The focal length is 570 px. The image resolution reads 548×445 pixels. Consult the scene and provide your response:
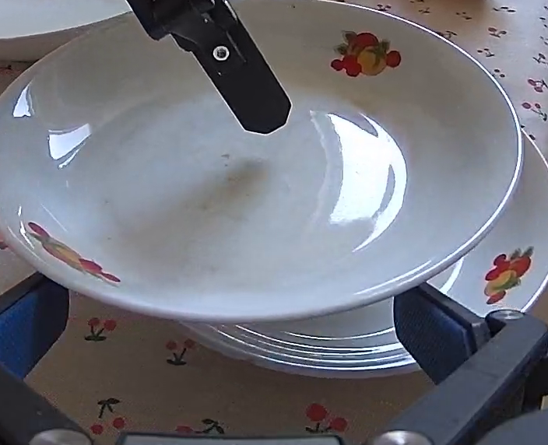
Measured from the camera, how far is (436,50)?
193mm

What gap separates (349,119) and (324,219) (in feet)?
0.160

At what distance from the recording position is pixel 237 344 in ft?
0.563

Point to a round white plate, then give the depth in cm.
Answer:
[244,154], 17.9 cm

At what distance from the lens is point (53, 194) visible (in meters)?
0.155

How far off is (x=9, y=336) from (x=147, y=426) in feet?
0.286

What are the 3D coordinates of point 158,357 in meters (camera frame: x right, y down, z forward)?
(-0.039, 0.047, 0.194)

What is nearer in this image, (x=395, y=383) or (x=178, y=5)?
(x=178, y=5)

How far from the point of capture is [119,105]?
0.185 metres

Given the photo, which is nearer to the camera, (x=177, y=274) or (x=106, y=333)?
(x=177, y=274)

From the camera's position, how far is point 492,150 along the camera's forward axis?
0.156m

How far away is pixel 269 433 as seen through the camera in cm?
17.7

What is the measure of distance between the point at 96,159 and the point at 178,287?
0.058 m

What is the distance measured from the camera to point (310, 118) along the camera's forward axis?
0.194 meters

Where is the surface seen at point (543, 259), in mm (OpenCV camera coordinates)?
(88, 14, 175)

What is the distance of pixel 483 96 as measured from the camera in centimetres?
17.2

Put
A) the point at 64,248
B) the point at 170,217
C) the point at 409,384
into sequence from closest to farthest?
the point at 64,248, the point at 170,217, the point at 409,384

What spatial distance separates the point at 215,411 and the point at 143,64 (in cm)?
12.0
